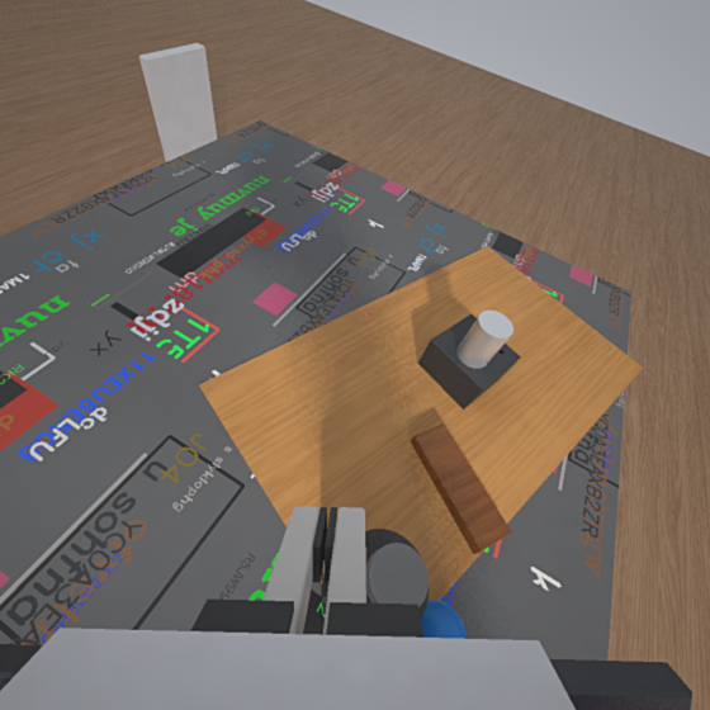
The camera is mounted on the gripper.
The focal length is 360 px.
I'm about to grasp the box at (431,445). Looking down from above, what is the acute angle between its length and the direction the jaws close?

about 63°

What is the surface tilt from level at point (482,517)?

about 0°

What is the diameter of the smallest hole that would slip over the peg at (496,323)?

about 3.3 cm

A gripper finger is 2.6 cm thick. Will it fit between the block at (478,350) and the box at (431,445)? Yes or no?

yes

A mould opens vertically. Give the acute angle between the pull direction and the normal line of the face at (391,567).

about 0°

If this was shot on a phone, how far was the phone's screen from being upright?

about 53°

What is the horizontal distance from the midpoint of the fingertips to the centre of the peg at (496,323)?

about 24.1 cm

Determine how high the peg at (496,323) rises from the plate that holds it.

about 4.9 cm

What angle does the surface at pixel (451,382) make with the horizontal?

about 90°

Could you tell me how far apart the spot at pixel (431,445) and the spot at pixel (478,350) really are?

about 9.8 cm

